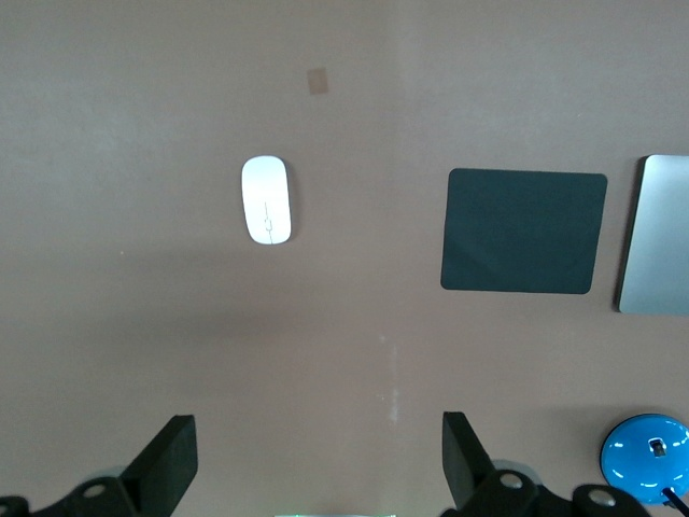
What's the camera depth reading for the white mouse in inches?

around 21.0 inches

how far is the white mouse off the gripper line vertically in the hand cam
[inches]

up 5.7 inches

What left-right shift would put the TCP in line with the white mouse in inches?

left 3.8 inches

